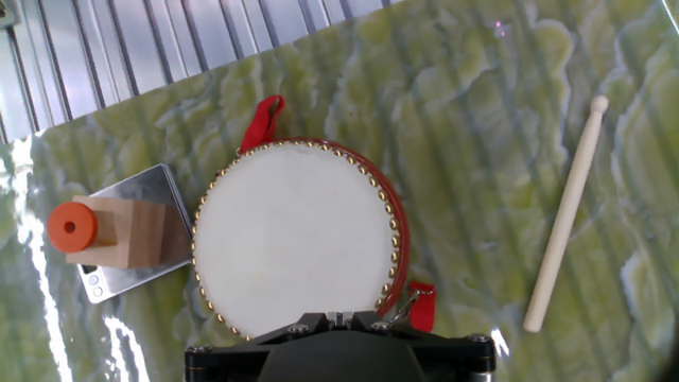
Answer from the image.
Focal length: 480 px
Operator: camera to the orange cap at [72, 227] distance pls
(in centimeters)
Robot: I'd estimate 39.8 centimeters.
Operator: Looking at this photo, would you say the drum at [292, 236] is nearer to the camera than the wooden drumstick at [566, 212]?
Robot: Yes.
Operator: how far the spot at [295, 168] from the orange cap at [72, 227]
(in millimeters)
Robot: 194 millimeters
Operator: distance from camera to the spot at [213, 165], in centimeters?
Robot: Somewhere near 49.7 centimeters.
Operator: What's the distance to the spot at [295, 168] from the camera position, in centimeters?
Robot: It's about 37.1 centimeters away.
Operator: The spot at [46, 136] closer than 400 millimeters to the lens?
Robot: No.
